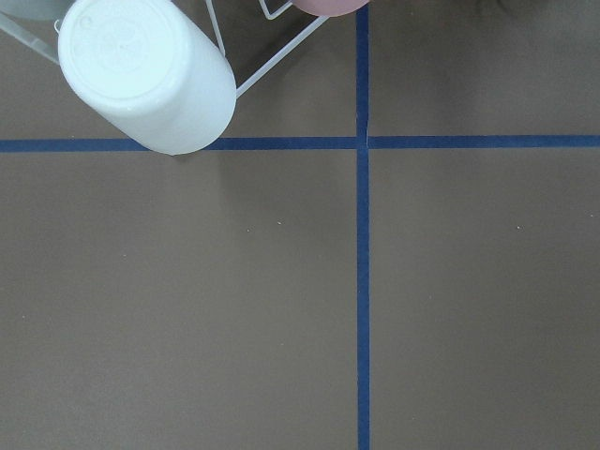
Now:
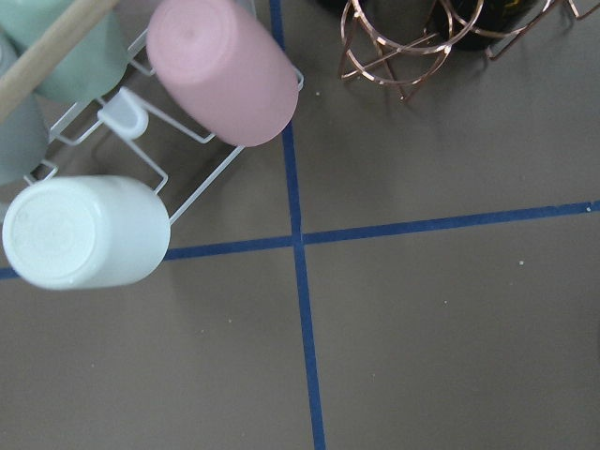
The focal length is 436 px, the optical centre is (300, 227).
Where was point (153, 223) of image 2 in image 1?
[223, 76]
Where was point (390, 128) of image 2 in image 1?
[479, 27]
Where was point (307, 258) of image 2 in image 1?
[370, 163]
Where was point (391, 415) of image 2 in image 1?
[442, 343]
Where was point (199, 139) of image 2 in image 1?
[266, 13]
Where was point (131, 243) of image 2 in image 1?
[205, 83]
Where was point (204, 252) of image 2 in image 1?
[258, 146]
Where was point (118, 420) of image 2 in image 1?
[148, 319]
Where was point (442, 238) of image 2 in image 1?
[522, 157]
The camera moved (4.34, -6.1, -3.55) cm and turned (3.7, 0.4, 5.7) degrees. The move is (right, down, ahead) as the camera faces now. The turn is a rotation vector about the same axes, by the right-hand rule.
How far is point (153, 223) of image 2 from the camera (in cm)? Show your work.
Match in image 1: (223, 76)
Lens distortion: small
Corrected for the turn = (223, 76) rotated by (-3.7, -0.4, -5.7) degrees = (208, 115)
Disparity in y = 115 - 223 = -108 px
Pixels from centre = 115 - 227 = -112 px
Depth = (focal length * move down - pixels from centre * move ahead) / disparity = (436 * (-6.1) - (-112) * (-3.55)) / (-108) = (-2659.6 - 397.6) / (-108) = -3057.2 / (-108) = 28.3 cm
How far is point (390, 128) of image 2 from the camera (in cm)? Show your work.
Match in image 1: (479, 27)
Lens distortion: small
Corrected for the turn = (479, 27) rotated by (-3.7, -0.4, -5.7) degrees = (452, 45)
Disparity in y = 45 - 128 = -83 px
Pixels from centre = 45 - 227 = -182 px
Depth = (focal length * move down - pixels from centre * move ahead) / disparity = (436 * (-6.1) - (-182) * (-3.55)) / (-83) = (-2659.6 - 646.1) / (-83) = -3305.7 / (-83) = 39.8 cm
